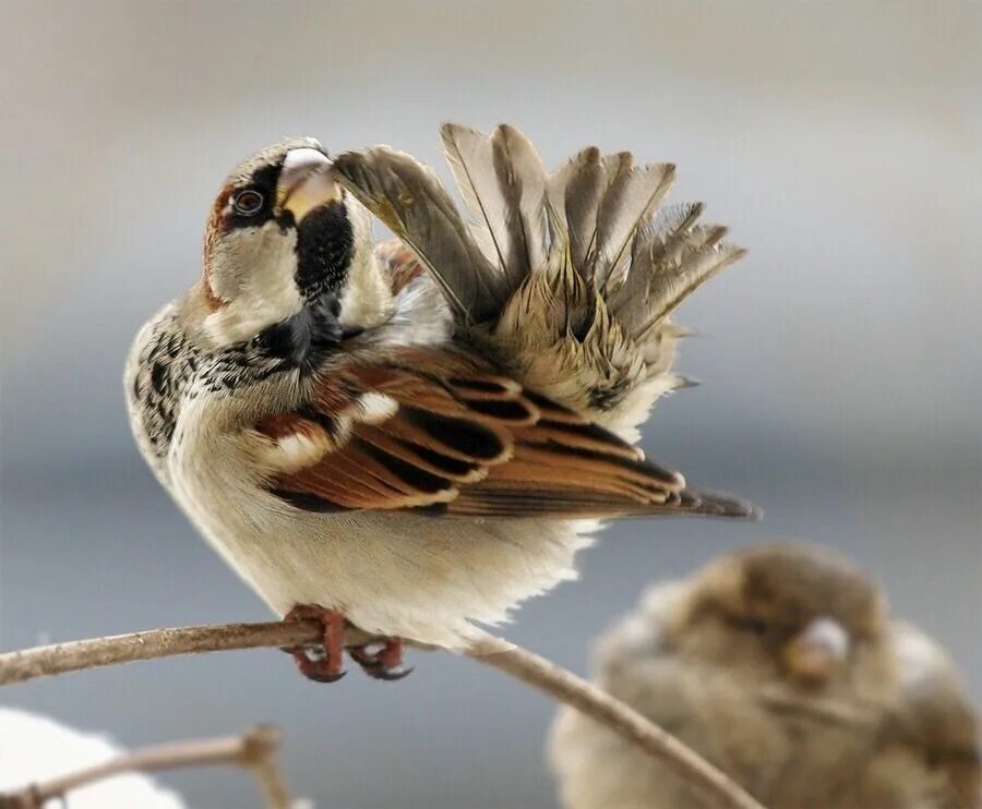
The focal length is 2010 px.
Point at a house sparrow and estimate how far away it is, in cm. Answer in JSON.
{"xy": [418, 379], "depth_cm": 30.7}
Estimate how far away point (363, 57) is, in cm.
42.3
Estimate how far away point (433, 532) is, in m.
0.322
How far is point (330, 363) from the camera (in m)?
0.310
